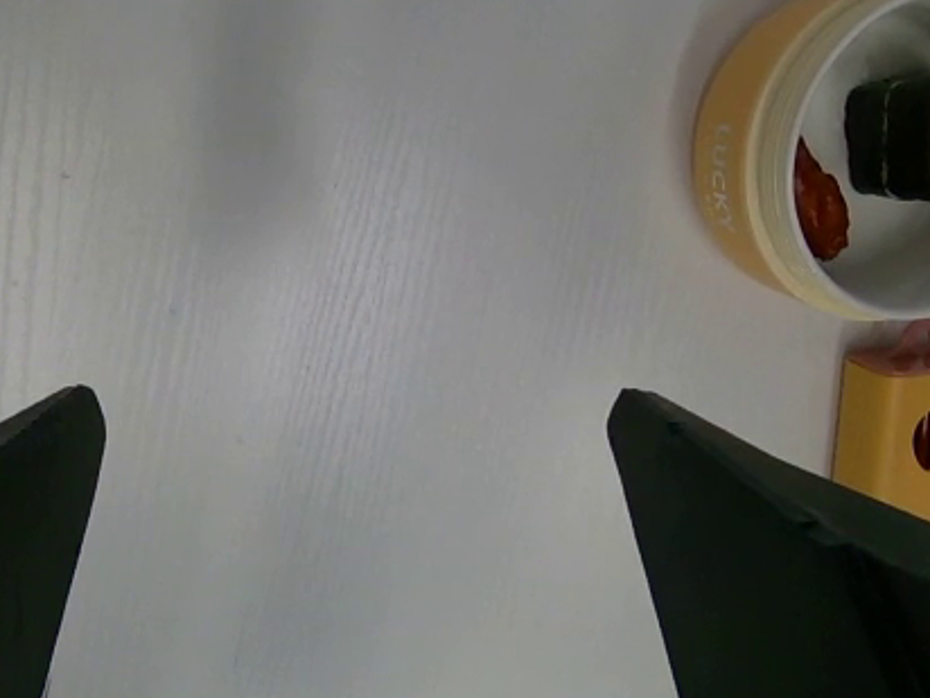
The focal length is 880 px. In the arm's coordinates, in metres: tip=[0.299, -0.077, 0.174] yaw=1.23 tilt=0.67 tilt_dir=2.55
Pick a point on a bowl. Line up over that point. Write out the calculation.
Bowl: pixel (919, 258)
Where the gripper would land: (275, 254)
Error right in the picture ≈ 0.232 m
Error up in the picture ≈ 0.000 m
Picture right, in the arm's axes = (cos(yaw), sin(yaw)) = (cos(1.23), sin(1.23)) = (0.334, 0.942)
Picture up, in the arm's axes = (-sin(yaw), cos(yaw)) = (-0.942, 0.334)
Move = error right × picture right + error up × picture up = 0.232 × (0.334, 0.942) + 0.000 × (-0.942, 0.334) = (0.077, 0.219) m
Target = tip + move = (0.299, -0.077) + (0.077, 0.219) = (0.376, 0.142) m
Distance to move = √(0.077² + 0.219²) = 0.232 m
Lined up before the move (within 0.02 m)? 0.232 ≥ 0.02, so no
